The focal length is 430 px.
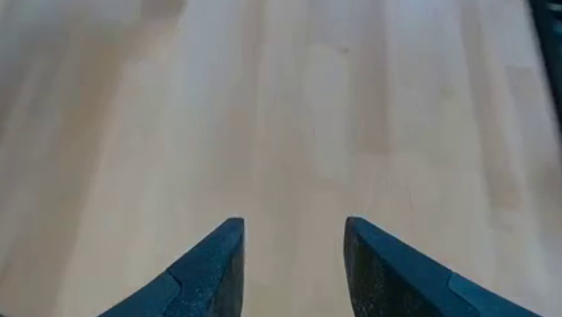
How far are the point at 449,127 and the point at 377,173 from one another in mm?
103

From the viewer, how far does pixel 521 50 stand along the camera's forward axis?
0.534 meters

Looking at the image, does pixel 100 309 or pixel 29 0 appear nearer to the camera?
pixel 100 309

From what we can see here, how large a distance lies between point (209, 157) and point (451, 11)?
0.363 m

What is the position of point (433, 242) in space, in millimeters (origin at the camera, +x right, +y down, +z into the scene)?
(141, 78, 405)

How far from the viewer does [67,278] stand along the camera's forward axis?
0.341 meters

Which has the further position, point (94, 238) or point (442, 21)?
point (442, 21)

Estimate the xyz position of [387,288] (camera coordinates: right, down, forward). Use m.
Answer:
(0.019, 0.024, 0.080)

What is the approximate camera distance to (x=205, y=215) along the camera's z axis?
38.2cm

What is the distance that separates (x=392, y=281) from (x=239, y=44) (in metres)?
0.429

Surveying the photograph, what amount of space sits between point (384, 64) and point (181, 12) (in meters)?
0.239

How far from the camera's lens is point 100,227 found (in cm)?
36.3

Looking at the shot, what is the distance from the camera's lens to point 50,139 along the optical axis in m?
0.391

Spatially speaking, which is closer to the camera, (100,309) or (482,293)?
(482,293)

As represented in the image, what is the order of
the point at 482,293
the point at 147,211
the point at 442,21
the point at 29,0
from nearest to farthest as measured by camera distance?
the point at 482,293 < the point at 147,211 < the point at 29,0 < the point at 442,21

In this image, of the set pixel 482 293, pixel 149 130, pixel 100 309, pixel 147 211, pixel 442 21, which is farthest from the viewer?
pixel 442 21

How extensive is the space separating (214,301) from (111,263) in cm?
32.3

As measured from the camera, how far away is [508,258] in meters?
0.409

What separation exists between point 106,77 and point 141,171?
0.376 ft

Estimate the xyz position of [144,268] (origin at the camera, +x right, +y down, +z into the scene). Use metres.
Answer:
(-0.116, 0.093, 0.354)

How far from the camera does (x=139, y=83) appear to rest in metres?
0.432

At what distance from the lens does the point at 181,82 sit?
0.441 meters

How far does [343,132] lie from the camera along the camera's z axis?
1.456 feet
